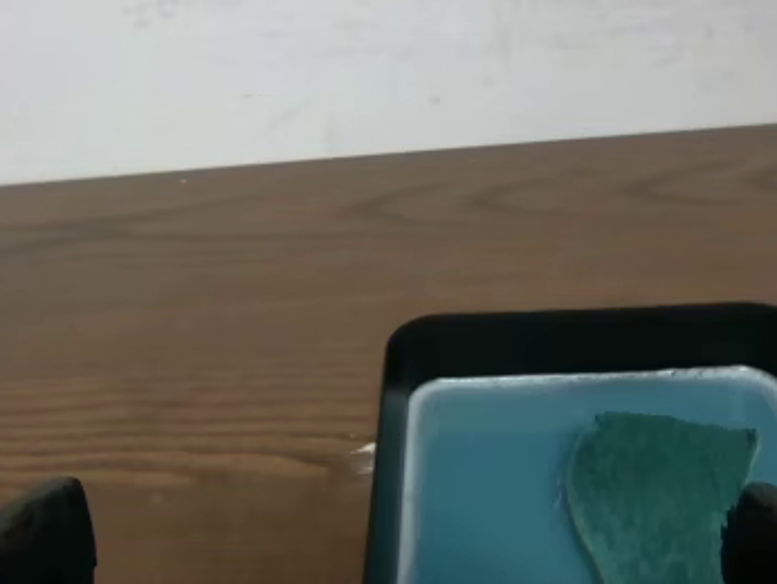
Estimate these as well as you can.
The arm's lateral step to align the jaws with the green sponge at (656, 475) is 9.3 centimeters to the right.
